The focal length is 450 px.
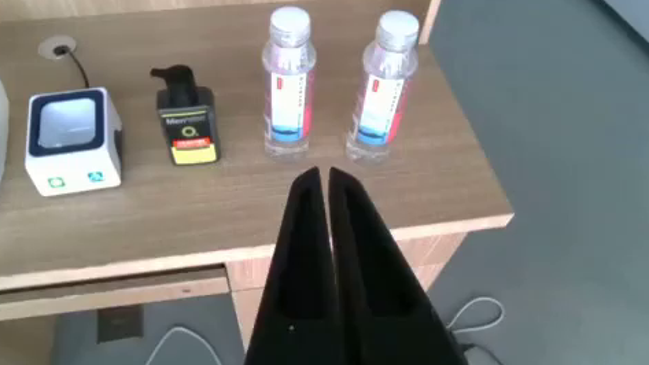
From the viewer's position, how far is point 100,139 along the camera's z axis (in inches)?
19.84

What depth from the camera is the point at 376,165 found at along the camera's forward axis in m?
0.600

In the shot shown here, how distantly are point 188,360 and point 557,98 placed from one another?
163.3cm

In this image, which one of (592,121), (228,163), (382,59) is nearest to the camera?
(382,59)

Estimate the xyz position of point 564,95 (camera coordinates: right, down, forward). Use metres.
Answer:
(0.922, -0.334, 1.824)

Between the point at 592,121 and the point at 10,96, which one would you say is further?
the point at 592,121

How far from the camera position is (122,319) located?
111.0 centimetres

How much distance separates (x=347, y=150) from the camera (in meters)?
0.595

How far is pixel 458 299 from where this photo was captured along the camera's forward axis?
1.307 m

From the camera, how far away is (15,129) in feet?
1.870

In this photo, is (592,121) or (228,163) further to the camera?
(592,121)

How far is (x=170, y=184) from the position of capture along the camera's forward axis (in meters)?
0.553

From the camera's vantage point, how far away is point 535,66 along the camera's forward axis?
1901 millimetres

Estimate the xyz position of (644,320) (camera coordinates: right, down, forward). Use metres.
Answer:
(0.919, 0.401, 1.344)

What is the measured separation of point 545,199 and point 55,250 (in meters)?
1.490

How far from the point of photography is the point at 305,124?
54.2 cm

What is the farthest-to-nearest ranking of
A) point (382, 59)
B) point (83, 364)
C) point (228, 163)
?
point (83, 364), point (228, 163), point (382, 59)

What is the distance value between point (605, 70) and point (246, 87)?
5.891 feet

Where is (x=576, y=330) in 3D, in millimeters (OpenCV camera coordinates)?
(711, 420, 1303)

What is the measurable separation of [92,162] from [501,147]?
57.28 inches

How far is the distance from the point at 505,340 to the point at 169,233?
1072 mm

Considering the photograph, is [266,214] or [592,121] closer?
[266,214]

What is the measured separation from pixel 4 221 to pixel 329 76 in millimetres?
484
